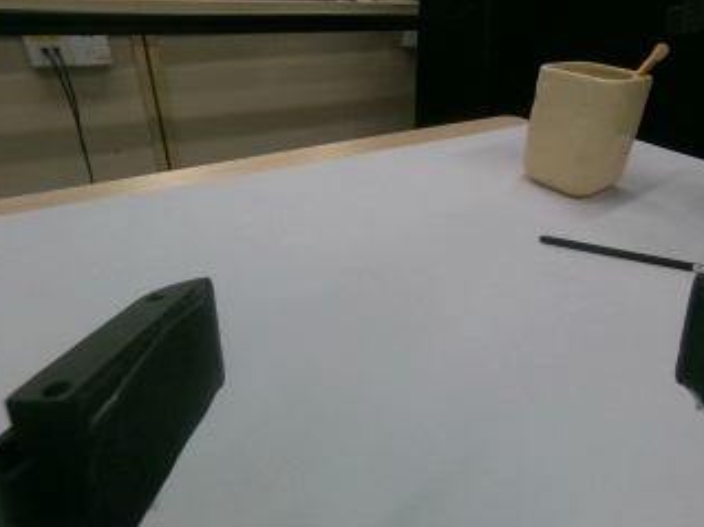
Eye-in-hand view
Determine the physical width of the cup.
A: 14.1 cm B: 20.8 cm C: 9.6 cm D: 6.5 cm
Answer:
C
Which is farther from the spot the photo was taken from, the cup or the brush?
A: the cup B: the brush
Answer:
A
